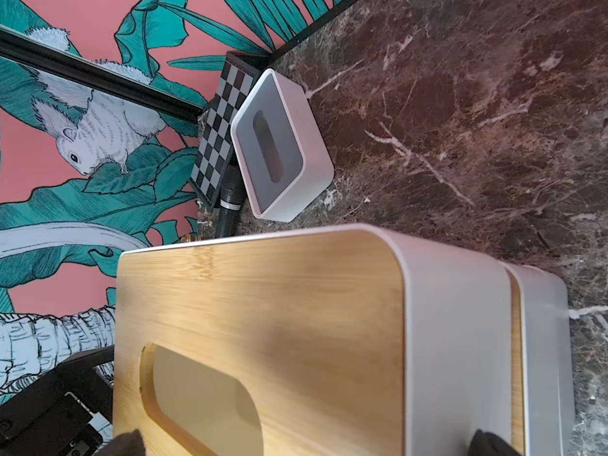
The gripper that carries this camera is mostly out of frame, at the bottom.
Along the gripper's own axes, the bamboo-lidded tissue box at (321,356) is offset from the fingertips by 0.2 inches right, 1.1 inches up and 0.2 inches forward.
